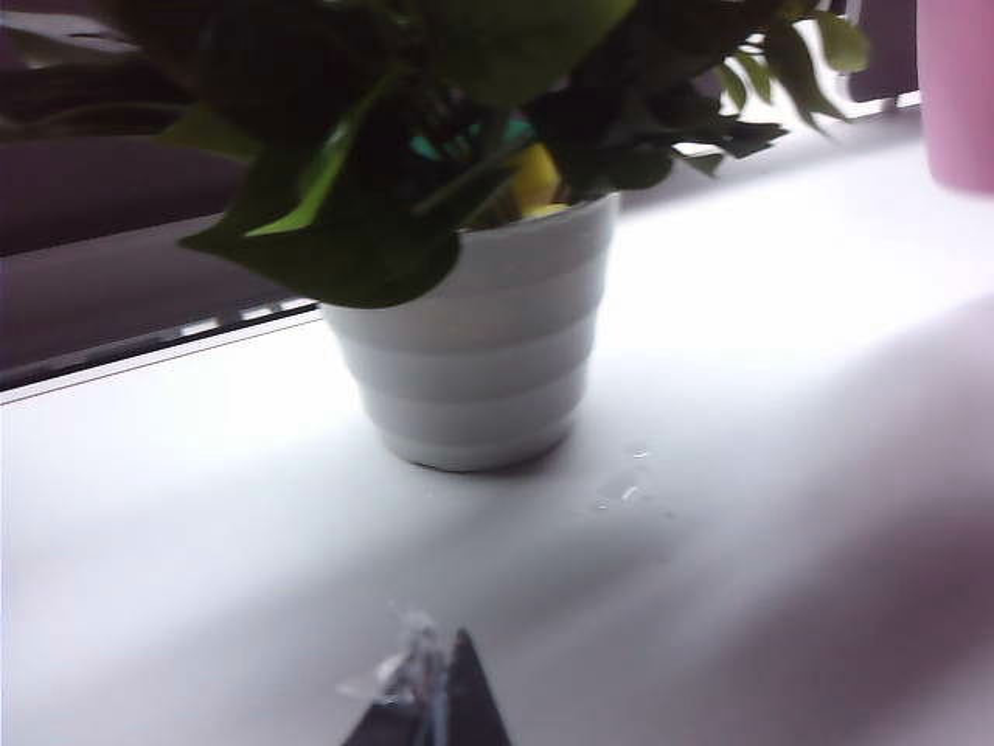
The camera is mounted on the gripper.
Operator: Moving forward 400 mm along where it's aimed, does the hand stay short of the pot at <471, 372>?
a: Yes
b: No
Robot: b
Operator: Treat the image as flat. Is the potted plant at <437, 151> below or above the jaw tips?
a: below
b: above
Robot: b
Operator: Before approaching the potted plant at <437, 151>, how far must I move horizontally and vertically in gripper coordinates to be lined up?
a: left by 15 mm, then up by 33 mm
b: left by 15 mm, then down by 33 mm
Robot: a
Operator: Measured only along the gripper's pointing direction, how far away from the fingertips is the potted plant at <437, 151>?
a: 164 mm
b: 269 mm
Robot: a
